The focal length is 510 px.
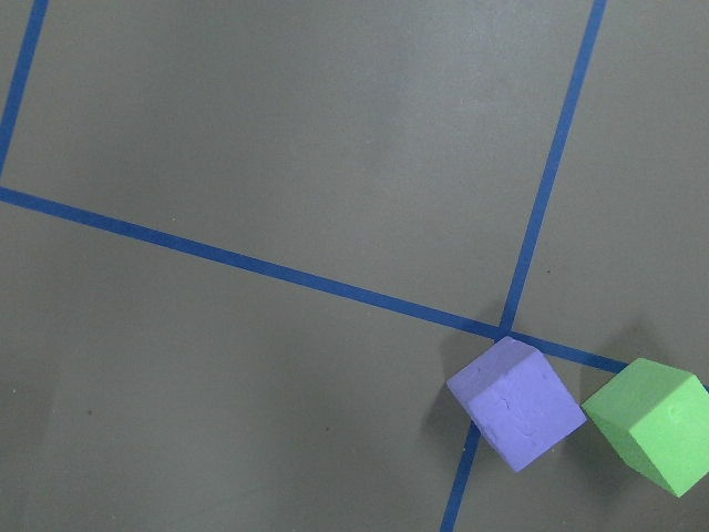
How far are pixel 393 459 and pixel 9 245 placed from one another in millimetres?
321

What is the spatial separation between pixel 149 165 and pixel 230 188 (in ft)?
0.199

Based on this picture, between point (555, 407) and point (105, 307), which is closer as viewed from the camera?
point (555, 407)

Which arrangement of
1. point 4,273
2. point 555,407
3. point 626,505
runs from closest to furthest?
point 555,407 → point 4,273 → point 626,505

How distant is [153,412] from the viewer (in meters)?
0.373

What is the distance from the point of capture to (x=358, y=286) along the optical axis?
1.255ft

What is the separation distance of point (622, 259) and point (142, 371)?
1.224 ft

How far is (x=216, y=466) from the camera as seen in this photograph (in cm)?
37.7

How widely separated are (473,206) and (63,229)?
0.985ft

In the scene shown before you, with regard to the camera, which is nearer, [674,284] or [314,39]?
[314,39]

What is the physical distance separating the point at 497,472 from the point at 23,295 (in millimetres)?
375

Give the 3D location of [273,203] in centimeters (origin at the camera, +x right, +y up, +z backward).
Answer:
(-6.0, 4.5, -37.6)

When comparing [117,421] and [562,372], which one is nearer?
[117,421]

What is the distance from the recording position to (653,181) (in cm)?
39.9

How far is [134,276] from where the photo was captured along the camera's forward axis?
37.0 centimetres

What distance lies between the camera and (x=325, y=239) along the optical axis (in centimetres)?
38.0

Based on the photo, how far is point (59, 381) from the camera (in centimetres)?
36.8

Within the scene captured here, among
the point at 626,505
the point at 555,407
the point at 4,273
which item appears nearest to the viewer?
the point at 555,407

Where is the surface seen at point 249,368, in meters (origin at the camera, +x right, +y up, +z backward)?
(-0.078, -0.077, -0.378)

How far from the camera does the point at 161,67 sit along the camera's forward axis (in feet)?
1.209

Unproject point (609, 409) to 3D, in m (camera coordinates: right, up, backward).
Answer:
(0.185, -0.105, -0.370)

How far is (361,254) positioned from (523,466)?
0.181 metres

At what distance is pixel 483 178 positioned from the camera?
1.274ft
